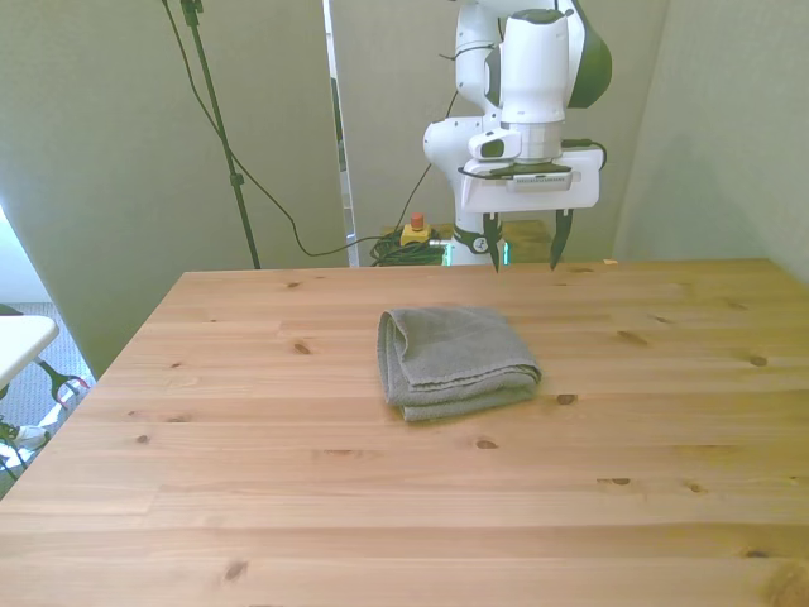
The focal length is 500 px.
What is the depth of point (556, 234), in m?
0.748
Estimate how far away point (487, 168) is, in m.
0.691
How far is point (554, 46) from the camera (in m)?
0.610
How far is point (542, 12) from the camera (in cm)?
63.4
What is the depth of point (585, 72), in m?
0.695
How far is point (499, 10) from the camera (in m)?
0.827
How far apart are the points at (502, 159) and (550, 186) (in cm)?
8.5
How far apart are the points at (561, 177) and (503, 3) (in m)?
0.333
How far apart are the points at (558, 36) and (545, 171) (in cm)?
16.5
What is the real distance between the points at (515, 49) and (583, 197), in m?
0.222
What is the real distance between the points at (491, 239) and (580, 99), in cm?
23.5
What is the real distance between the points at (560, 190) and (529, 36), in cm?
20.6
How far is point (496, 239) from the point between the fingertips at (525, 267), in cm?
7.2
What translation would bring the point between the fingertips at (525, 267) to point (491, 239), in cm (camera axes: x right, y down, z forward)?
-5.9, -4.0, -3.1
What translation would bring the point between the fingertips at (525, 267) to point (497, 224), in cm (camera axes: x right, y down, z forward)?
-5.1, -6.1, -4.2
